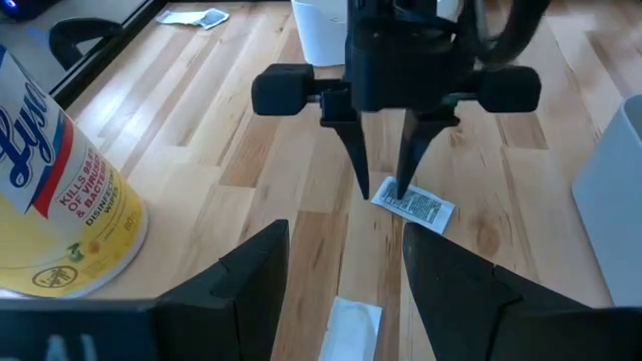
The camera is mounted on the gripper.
Along where the gripper points, the separation between its tips and the small pale packet near <350, 326> is 77 millimetres.
